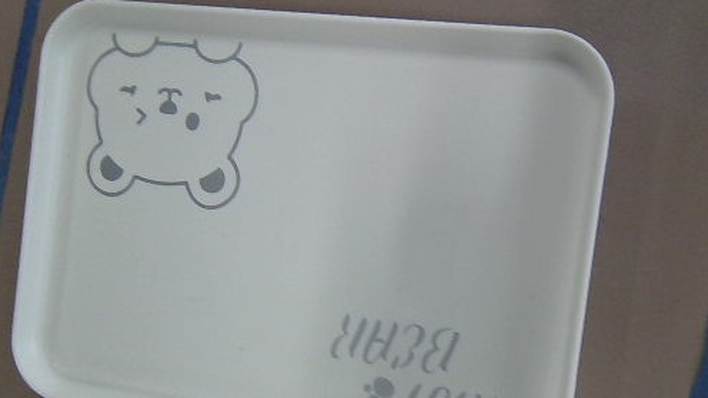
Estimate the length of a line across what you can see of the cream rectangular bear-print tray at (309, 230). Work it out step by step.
Actual size: about 31.1 cm
Edges: (27, 194), (589, 268)
Size in pixels = sqrt((589 - 27)^2 + (268 - 194)^2) = 567 px
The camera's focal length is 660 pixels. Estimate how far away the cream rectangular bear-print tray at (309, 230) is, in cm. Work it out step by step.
Depth = focal length * actual size / size in pixels = 660 * 31.1 / 567 = 36.2 cm
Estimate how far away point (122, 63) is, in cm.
36.9
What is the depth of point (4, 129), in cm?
38.6
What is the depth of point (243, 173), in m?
0.357
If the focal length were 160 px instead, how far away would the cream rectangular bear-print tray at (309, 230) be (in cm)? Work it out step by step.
Depth = focal length * actual size / size in pixels = 160 * 31.1 / 567 = 8.8 cm
